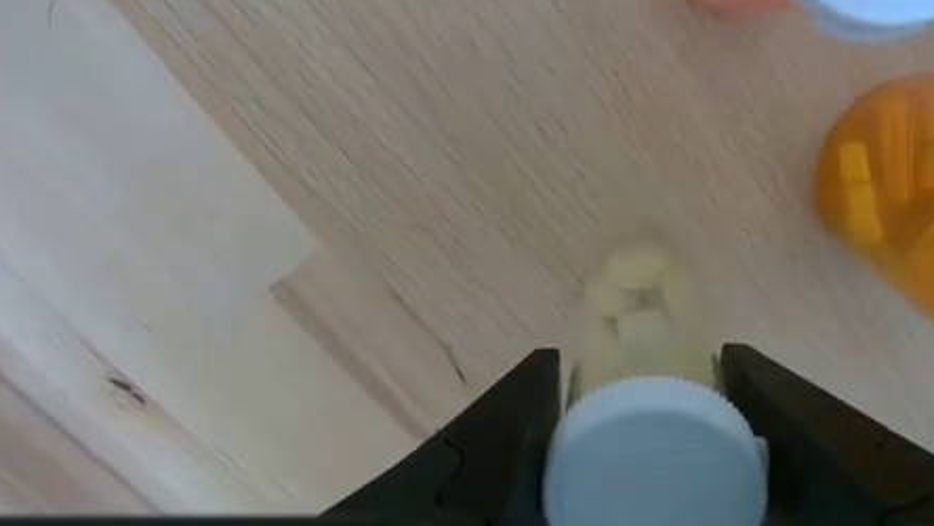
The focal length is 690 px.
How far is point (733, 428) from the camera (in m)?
0.07
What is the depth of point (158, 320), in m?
0.19
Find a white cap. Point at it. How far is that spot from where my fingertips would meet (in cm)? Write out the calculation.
Where the fingertips would meet: at (628, 375), depth: about 10.9 cm
White cap: at (655, 474), depth: about 7.6 cm
Ahead = object depth - fingertip depth = 7.6 - 10.9 = -3.3 cm
Right of the fingertips: about 0.0 cm
Down from the fingertips: about 0.5 cm
Total distance = sqrt(ahead^2 + right^2 + down^2) = sqrt((-3.3)^2 + 0.0^2 + 0.5^2) = 3.3 cm
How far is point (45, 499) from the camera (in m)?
0.21
